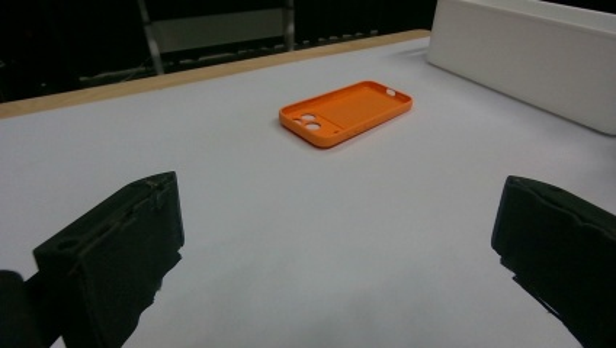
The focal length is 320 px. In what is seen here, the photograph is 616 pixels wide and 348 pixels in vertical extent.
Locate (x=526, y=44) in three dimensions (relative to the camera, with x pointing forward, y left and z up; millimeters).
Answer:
(362, -253, 151)

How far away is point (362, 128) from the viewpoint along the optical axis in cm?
31.9

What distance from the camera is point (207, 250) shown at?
0.206m

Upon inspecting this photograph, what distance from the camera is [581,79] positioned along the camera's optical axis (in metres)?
0.332

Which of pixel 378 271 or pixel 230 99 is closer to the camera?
pixel 378 271

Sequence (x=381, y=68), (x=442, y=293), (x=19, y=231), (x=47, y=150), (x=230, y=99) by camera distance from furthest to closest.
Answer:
(x=381, y=68) → (x=230, y=99) → (x=47, y=150) → (x=19, y=231) → (x=442, y=293)

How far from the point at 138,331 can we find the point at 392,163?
0.742 feet

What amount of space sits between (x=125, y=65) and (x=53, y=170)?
6.220ft

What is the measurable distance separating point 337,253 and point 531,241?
150 millimetres

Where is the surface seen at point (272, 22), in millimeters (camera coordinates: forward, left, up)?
(1813, 206, 879)

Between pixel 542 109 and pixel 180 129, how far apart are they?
419 millimetres

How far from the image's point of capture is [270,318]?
17.3cm

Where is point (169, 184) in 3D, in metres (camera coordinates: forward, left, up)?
(0.080, 0.035, -0.003)

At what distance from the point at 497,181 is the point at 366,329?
0.184 metres

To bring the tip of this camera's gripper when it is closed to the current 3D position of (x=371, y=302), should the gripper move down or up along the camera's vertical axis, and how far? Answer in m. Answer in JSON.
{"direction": "down", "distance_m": 0.066}

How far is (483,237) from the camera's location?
0.732 ft

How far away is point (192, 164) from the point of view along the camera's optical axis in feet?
0.905

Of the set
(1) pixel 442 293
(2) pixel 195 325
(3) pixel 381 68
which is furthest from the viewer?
(3) pixel 381 68

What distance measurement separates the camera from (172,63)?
203.8cm

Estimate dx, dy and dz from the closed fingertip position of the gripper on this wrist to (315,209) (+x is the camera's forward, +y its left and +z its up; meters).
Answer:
(0.125, 0.004, -0.019)

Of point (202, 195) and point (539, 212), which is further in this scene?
point (202, 195)

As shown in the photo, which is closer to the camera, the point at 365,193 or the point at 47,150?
the point at 365,193

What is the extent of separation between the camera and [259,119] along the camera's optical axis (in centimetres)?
33.9

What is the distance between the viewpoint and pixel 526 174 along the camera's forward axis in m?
0.279

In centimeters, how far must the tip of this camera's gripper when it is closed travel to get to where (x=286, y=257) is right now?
10.4

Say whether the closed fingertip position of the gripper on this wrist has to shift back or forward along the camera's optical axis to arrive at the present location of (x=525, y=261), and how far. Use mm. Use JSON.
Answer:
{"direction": "back", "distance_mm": 45}

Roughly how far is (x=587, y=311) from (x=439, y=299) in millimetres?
140
